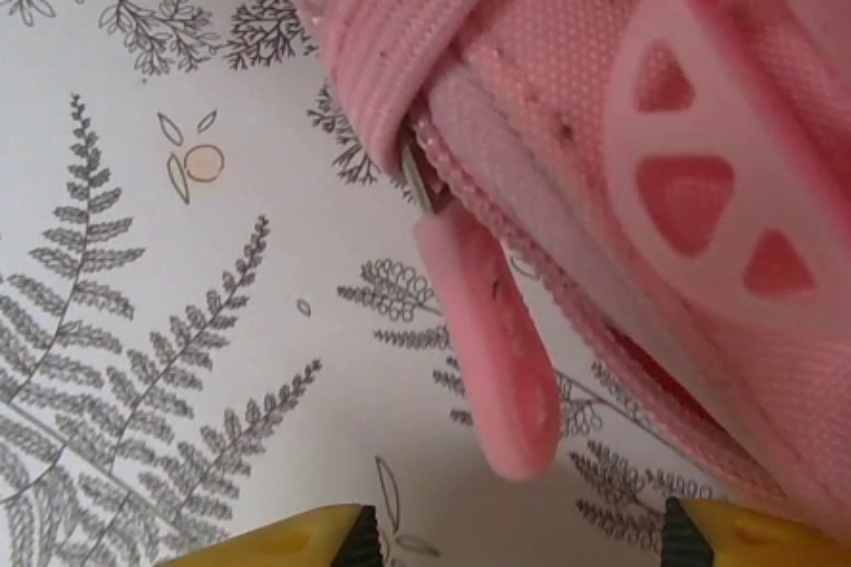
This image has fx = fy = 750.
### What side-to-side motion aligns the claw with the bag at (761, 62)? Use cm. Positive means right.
1.6

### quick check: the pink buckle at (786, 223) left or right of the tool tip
right

